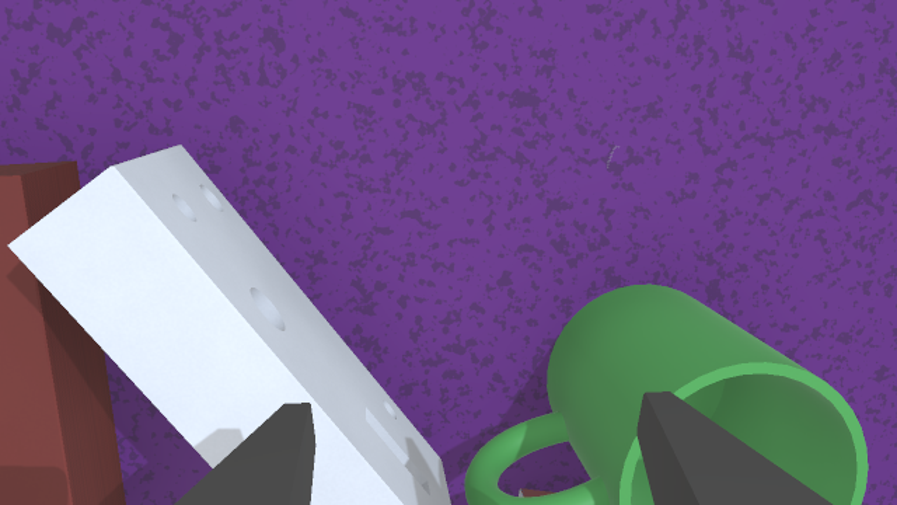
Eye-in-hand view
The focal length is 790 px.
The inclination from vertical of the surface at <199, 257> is 1°.
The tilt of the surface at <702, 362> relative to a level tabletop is 90°.
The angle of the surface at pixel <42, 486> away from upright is 90°.
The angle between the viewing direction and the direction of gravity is 13°.
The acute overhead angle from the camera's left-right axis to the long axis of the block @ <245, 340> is 54°.
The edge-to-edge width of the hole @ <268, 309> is 0.014m.
